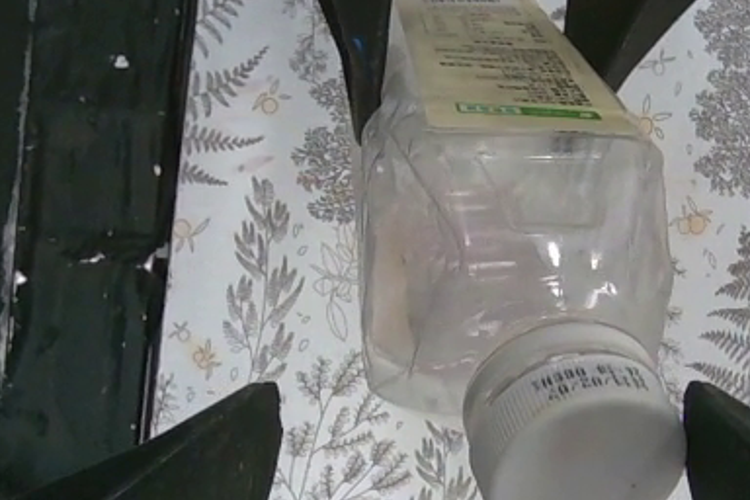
> Can you tell me which way the gripper should slide sideways to avoid the white cap at column 577, row 446? Format: JSON
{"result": "left"}
> The white cap at column 577, row 446 doesn't move. Which direction in the frame, up or down, does the bottle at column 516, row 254 have to travel to reach it? Format: JSON
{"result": "down"}
> moving the gripper 0.018 meters forward: do the fingertips end up past the bottle? Format: JSON
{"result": false}
